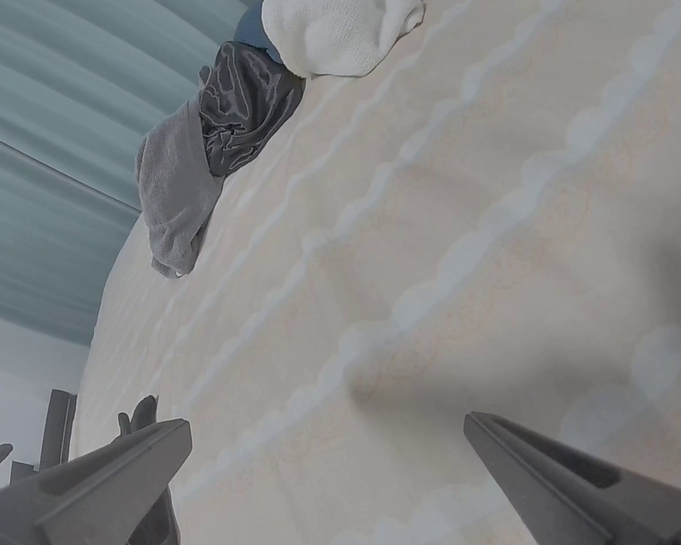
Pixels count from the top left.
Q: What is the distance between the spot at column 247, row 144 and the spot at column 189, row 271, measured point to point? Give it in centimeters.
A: 17.4 centimeters.
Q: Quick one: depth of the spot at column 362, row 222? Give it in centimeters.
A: 17.4 centimeters.
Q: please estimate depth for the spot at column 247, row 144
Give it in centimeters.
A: 34.3 centimeters.
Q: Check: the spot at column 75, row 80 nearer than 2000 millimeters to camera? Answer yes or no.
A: Yes.
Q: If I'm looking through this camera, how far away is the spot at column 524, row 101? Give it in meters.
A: 0.125 meters.
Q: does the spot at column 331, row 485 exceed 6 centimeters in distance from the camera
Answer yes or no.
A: Yes.
